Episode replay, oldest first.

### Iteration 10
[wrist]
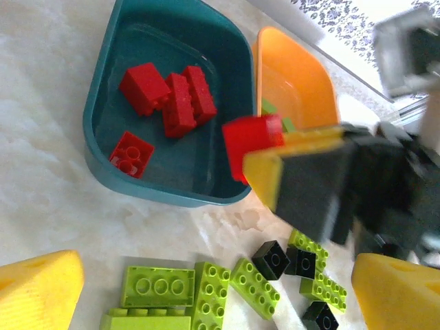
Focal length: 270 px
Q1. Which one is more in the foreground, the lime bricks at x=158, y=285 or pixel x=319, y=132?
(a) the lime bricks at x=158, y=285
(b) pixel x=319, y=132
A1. b

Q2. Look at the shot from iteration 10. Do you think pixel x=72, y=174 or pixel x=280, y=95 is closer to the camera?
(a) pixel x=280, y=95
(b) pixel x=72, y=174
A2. b


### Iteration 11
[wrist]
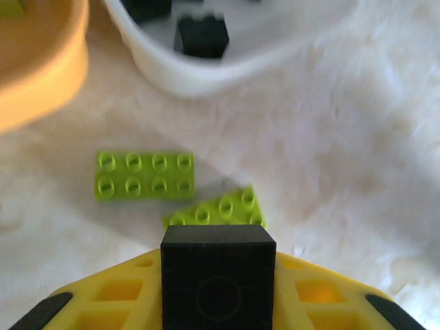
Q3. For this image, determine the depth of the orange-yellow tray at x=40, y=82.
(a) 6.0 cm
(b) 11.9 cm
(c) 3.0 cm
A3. b

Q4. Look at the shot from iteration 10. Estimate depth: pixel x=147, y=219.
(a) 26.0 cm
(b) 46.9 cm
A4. a

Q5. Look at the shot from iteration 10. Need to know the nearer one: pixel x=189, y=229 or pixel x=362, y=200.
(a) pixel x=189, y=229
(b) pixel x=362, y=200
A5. b

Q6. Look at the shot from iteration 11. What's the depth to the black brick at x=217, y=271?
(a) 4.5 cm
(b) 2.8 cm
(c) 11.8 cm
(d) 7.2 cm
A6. d

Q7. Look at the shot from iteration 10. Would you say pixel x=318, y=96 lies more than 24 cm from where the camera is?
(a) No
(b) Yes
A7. b

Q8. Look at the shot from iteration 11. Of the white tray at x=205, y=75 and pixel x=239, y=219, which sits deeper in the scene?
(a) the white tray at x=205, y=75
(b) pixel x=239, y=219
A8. b

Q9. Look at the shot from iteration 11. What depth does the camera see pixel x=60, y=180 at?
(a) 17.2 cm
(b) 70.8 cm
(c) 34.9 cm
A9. a

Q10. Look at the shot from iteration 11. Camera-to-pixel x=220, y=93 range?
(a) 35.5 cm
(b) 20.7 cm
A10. b

